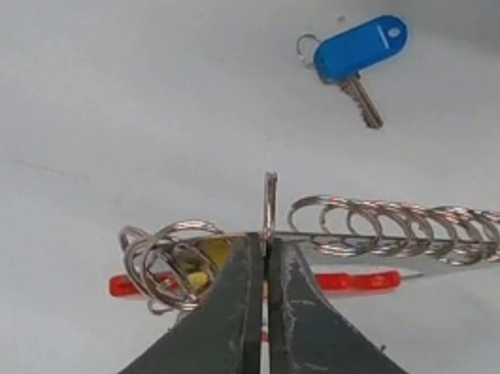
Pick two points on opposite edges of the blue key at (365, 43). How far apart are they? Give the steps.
Actual span ~ 4.9 cm
Opposite edges: (315, 69), (404, 24)
Span in the image = sqrt((404 - 315)**2 + (69 - 24)**2) = 100 px
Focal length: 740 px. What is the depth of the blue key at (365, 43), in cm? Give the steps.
Distance = focal length * actual span / span in the image = 740 * 4.9 / 100 = 36.3 cm
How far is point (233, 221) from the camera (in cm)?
37.1
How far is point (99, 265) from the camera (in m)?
0.392
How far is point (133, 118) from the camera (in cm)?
40.9
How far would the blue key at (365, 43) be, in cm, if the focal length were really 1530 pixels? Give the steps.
Distance = focal length * actual span / span in the image = 1530 * 4.9 / 100 = 75.0 cm
